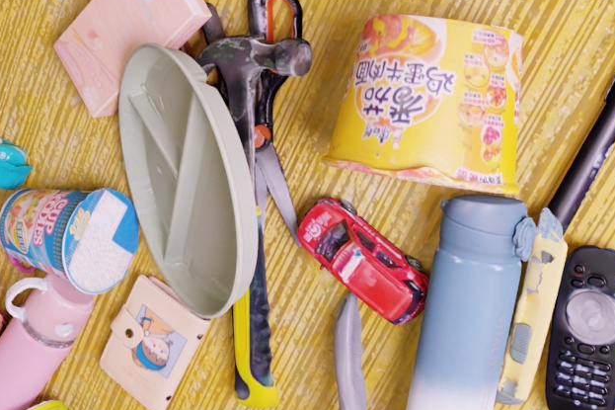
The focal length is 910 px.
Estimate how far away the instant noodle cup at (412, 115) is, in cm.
63.7
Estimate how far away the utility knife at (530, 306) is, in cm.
66.7
